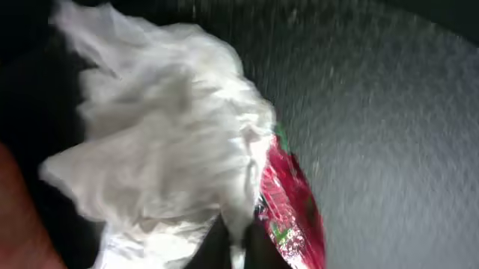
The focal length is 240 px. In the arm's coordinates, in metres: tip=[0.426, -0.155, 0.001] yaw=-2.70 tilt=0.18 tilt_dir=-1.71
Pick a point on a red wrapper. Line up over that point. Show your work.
Red wrapper: pixel (288, 214)
Spot straight below the gripper: (237, 221)
Error right in the picture ~ 0.020 m
Error up in the picture ~ 0.002 m
Picture right, in the arm's axes = (cos(yaw), sin(yaw)) = (cos(-2.70), sin(-2.70)) = (-0.904, -0.427)
Picture up, in the arm's axes = (-sin(yaw), cos(yaw)) = (0.427, -0.904)
Move = error right * picture right + error up * picture up = 0.020 * (-0.904, -0.427) + 0.002 * (0.427, -0.904) = (-0.017, -0.010) m
Goal = tip + move = (0.426, -0.155) + (-0.017, -0.010) = (0.409, -0.165) m
Length of the move = sqrt((-0.017)**2 + (-0.010)**2) = 0.01972 m
Lined up already (within 0.02 m)? 0.01972 < 0.02, so yes
